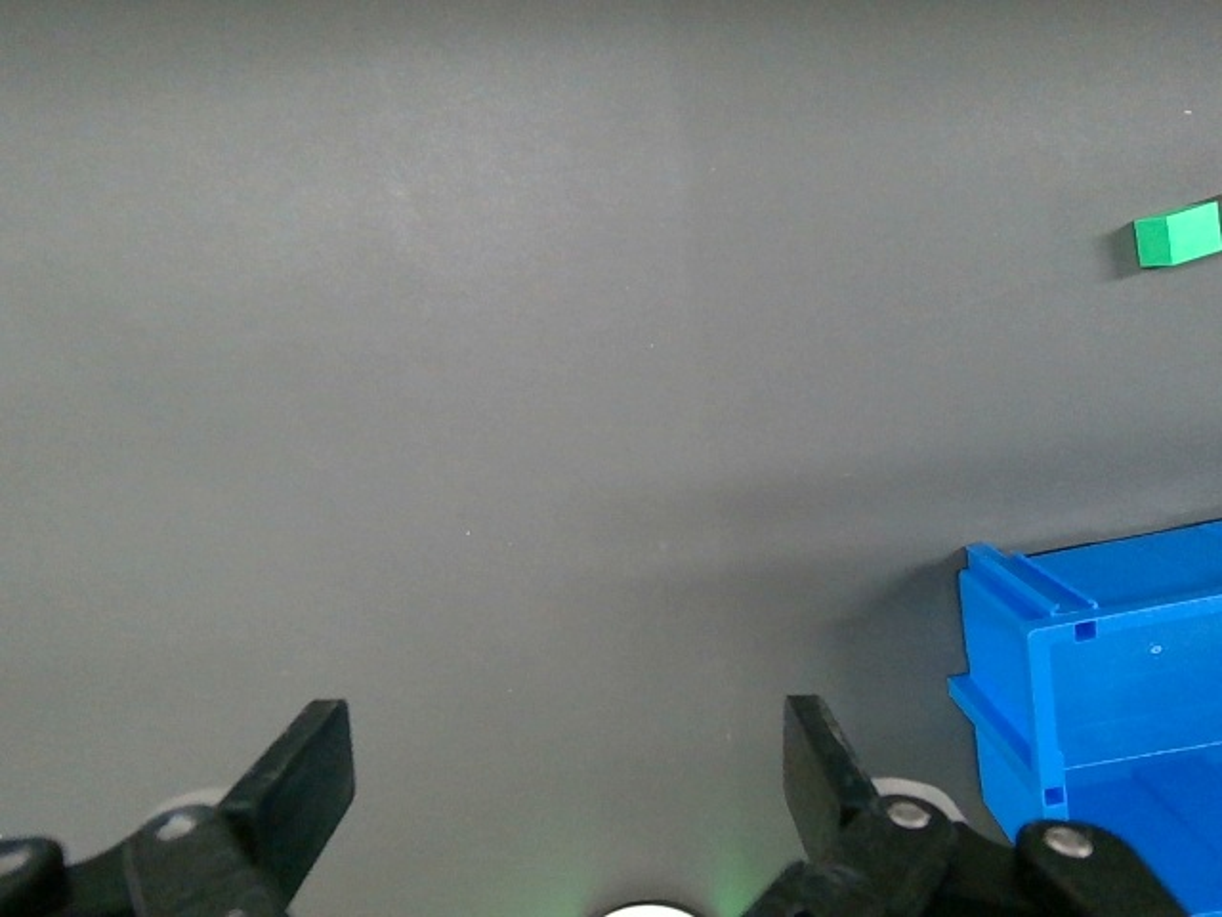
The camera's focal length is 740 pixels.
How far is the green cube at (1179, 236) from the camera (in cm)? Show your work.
True size ≈ 3.6 cm
Endpoints: (1172, 210), (1185, 260)
Size in pixels = √((1185 − 1172)² + (260 − 210)²) = 52 px
Depth = focal length × true size / size in pixels = 740 × 3.6 / 52 = 51.2 cm
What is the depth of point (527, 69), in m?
0.533
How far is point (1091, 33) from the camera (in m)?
0.523
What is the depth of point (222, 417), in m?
0.589
